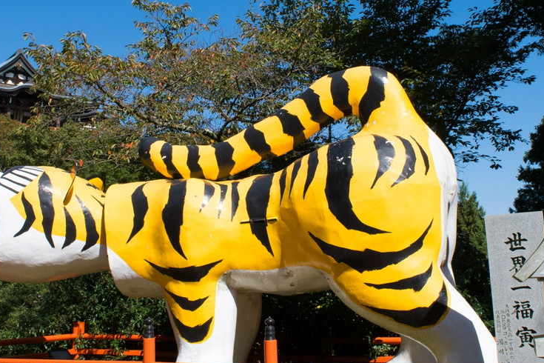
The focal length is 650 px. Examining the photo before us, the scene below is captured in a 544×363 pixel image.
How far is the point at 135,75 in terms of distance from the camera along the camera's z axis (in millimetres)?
10389

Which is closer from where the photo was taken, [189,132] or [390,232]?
[390,232]

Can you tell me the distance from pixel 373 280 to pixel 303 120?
177 centimetres

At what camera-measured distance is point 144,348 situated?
17.8 ft

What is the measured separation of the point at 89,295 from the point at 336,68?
5673mm

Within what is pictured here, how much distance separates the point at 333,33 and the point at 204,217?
648cm

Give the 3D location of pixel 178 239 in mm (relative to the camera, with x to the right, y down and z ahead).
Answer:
(-902, 555, 6266)

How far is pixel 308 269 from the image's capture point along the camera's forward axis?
6013 millimetres

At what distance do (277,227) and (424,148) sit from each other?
1.50m

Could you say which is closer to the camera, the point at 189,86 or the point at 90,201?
the point at 90,201

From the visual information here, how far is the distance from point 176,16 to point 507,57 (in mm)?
5748

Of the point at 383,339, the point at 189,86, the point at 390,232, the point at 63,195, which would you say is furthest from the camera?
the point at 189,86

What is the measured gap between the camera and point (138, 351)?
29.3 ft

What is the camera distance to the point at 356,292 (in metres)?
5.57

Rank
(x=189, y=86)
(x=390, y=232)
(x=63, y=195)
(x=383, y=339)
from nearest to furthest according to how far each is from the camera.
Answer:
1. (x=390, y=232)
2. (x=63, y=195)
3. (x=383, y=339)
4. (x=189, y=86)

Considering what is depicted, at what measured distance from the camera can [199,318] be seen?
6.28m

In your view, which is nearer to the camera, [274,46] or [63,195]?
[63,195]

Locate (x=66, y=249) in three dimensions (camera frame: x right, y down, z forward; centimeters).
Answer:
(-212, 70, 670)

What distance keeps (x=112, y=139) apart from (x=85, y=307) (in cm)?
266

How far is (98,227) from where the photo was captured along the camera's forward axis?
674 cm

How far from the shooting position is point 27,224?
664cm

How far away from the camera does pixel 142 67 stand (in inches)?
413

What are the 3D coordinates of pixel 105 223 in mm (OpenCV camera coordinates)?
(-1688, 423, 6585)
